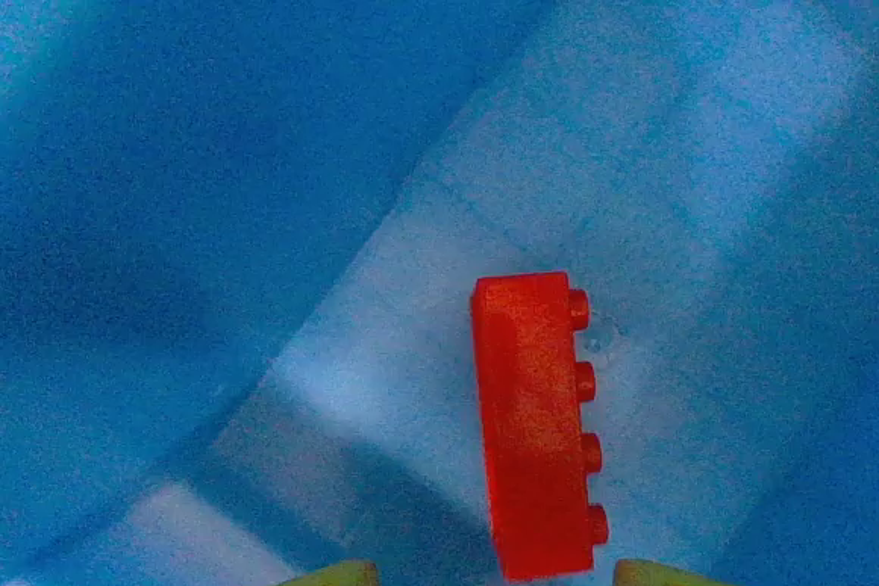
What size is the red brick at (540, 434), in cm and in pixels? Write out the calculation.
Physical span ≈ 6.3 cm
Endpoints: (526, 275), (553, 578)
Apparent span = sqrt((553 - 526)^2 + (578 - 275)^2) = 304 px
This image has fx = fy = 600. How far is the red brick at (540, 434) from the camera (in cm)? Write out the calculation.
Depth = focal length * physical span / apparent span = 600 * 6.3 / 304 = 12.4 cm
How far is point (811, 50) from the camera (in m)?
0.159
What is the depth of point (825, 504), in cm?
14.5
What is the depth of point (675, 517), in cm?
15.8
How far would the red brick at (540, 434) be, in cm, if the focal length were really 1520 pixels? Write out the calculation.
Depth = focal length * physical span / apparent span = 1520 * 6.3 / 304 = 31.5 cm
